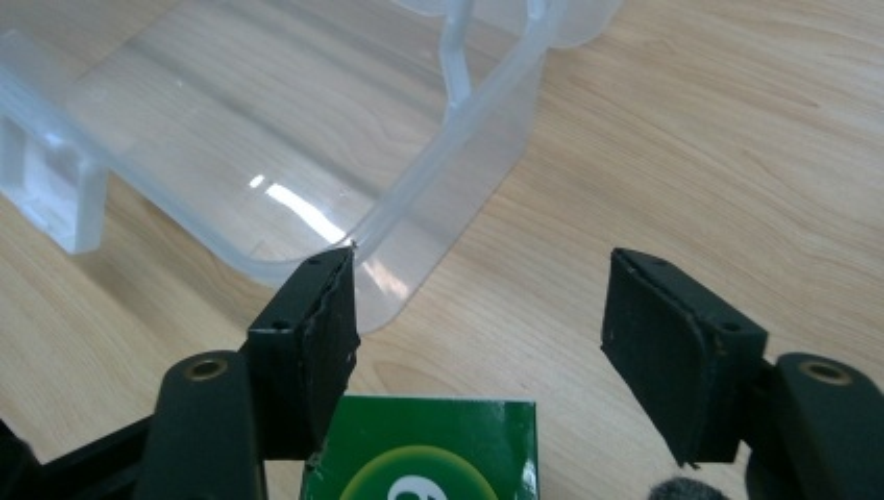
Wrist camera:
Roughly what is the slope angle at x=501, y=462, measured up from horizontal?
3°
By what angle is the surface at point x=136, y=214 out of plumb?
90°
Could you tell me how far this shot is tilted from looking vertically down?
25°
